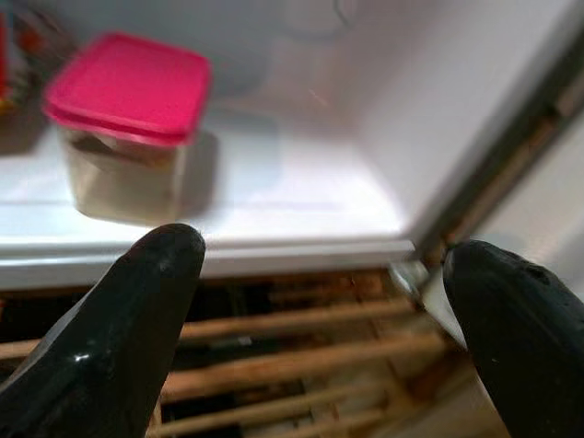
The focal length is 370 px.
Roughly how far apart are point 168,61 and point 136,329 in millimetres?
191

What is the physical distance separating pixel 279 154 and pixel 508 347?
10.21 inches

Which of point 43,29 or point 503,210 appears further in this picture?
point 43,29

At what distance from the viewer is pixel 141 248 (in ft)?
0.255

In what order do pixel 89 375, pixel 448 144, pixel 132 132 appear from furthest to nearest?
pixel 448 144 → pixel 132 132 → pixel 89 375

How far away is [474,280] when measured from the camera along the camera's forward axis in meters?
0.085

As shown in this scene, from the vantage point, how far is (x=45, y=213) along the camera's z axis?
0.210 metres

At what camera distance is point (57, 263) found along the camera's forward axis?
193 mm

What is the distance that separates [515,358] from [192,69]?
0.681 ft

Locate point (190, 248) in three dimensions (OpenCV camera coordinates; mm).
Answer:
(-24, 7, 89)

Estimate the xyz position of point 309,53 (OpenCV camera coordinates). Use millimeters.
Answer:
(16, -155, 347)

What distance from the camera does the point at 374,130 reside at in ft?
0.971

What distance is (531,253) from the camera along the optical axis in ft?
0.608

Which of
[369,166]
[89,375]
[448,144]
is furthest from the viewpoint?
[369,166]

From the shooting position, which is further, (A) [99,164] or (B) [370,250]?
(B) [370,250]

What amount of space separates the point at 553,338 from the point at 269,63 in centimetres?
33.1

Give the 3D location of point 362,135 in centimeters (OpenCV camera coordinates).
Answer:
(5.9, -7.0, 31.0)

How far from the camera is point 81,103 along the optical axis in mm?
168

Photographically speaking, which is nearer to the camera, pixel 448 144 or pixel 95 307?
pixel 95 307

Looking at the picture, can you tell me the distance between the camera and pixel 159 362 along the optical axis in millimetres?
75

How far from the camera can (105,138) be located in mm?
175

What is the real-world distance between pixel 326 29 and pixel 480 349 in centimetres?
32.0

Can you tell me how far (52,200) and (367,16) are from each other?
267mm
